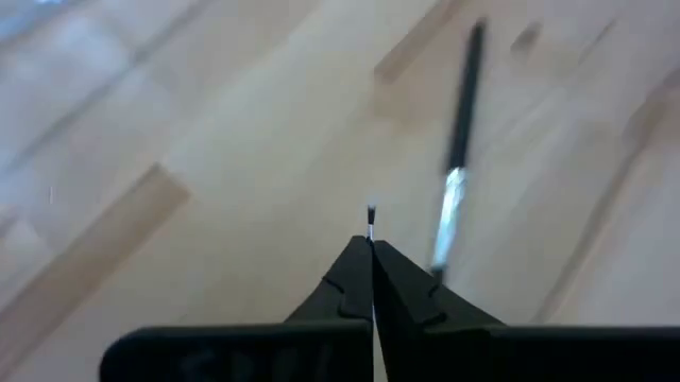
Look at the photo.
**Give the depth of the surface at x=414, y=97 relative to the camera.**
I'd say 16.2 centimetres.

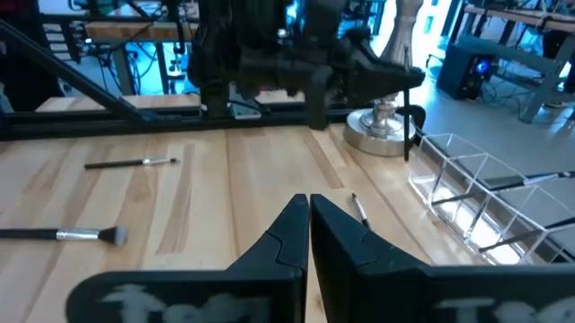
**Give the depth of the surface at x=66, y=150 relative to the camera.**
I'd say 47.4 centimetres.

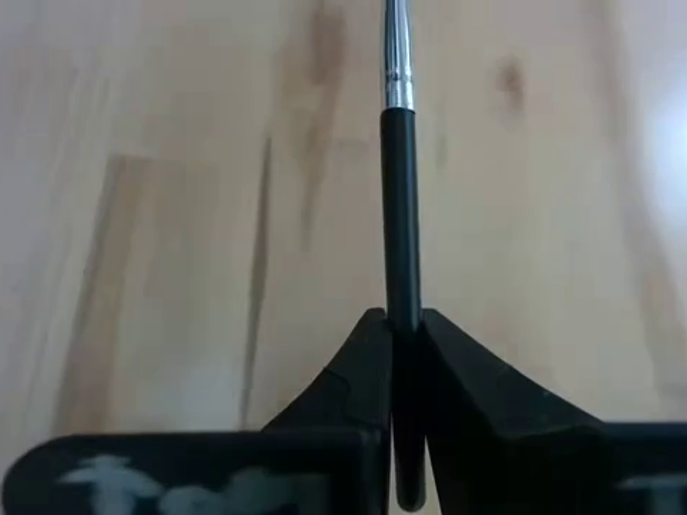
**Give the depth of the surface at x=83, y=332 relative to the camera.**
I'd say 12.1 centimetres.

